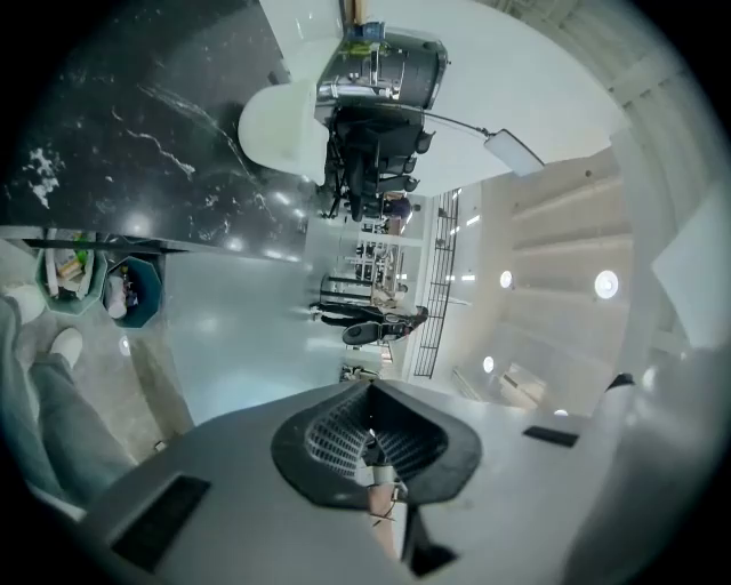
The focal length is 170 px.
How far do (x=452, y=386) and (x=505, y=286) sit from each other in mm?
4309

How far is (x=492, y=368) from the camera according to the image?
4.662m

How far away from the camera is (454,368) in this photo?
6646mm

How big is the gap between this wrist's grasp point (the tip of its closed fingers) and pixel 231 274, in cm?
96.9

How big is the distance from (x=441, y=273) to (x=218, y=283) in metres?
6.923

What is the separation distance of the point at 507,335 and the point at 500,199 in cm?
532.7

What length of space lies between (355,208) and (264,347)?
1833 mm

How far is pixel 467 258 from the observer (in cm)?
631.7

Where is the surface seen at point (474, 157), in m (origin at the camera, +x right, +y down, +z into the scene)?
(1.677, -2.202, 2.024)

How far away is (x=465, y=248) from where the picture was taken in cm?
631.8

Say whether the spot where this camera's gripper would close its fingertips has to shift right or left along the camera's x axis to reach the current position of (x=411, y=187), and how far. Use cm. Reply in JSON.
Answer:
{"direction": "right", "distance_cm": 56.6}

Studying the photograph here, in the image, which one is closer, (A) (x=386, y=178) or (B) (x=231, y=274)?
(B) (x=231, y=274)

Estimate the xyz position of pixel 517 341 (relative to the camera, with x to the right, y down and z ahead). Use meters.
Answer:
(4.995, 1.503, 4.599)

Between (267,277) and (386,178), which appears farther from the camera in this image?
(386,178)

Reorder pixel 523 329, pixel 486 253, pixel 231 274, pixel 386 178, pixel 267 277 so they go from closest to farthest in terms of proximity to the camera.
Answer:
1. pixel 231 274
2. pixel 267 277
3. pixel 386 178
4. pixel 523 329
5. pixel 486 253

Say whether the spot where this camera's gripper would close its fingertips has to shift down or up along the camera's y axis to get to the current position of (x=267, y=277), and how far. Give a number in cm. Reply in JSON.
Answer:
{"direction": "up", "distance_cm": 18.8}

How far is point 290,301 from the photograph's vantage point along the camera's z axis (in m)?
1.540

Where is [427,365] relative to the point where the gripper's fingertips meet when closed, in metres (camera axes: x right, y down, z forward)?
(2.398, 2.747, 6.411)

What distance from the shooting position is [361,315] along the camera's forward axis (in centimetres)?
197.2

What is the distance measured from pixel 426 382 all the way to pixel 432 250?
5.172m

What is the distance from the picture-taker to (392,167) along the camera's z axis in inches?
83.53

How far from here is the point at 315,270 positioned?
2.161 metres

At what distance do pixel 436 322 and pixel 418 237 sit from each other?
342.9cm

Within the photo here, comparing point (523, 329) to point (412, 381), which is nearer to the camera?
point (523, 329)

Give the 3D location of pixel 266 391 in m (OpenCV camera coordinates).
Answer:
(-0.835, 0.784, 1.191)

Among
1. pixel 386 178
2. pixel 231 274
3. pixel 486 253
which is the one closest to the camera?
pixel 231 274

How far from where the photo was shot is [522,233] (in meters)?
4.873
